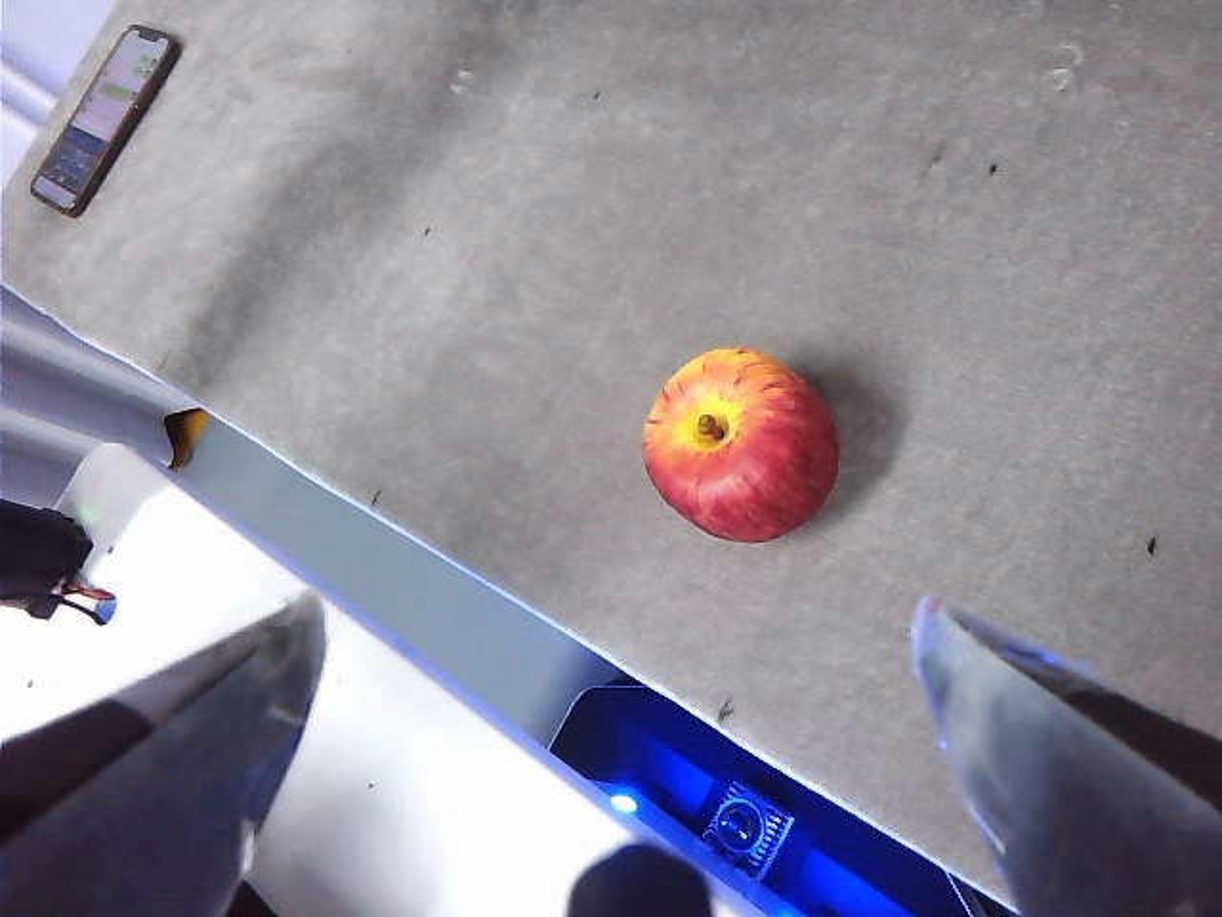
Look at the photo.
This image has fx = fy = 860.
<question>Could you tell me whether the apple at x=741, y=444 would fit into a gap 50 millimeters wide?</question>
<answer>No</answer>
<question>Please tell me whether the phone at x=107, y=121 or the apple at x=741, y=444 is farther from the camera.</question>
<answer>The phone</answer>
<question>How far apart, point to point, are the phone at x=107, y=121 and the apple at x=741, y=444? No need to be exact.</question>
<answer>Approximately 0.64 meters</answer>
